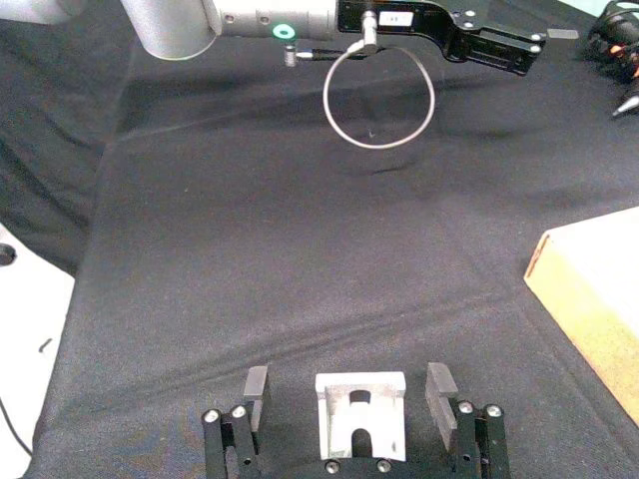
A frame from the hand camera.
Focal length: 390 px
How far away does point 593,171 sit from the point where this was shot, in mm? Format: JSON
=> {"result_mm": 295}
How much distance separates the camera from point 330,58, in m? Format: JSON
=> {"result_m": 0.310}
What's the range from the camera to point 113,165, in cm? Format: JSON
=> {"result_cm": 33.7}
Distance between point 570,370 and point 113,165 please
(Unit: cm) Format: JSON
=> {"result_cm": 35.9}
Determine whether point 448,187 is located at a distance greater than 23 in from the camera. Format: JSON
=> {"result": false}
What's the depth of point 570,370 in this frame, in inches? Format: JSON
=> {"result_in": 7.6}
